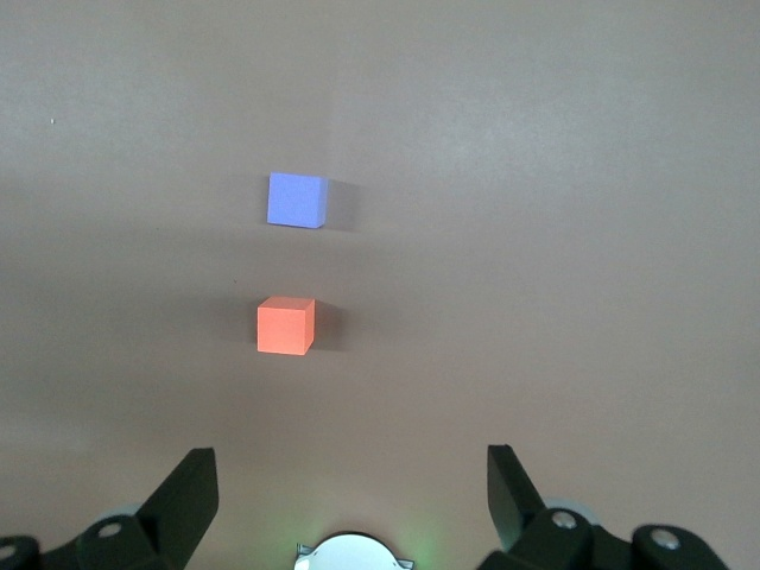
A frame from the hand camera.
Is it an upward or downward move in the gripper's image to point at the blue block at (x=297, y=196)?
In the picture, up.

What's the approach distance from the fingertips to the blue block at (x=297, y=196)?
Roughly 0.403 m.

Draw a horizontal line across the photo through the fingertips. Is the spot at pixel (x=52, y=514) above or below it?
The spot at pixel (x=52, y=514) appears below the fingertips in the photo.

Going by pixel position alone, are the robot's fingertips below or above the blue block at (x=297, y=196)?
In the camera image, the robot's fingertips are below the blue block at (x=297, y=196).

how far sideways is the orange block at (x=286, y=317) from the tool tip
Estimate: 0.108 m left.

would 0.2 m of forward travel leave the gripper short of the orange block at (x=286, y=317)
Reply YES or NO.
YES

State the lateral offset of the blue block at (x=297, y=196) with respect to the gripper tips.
From here, 0.087 m left.

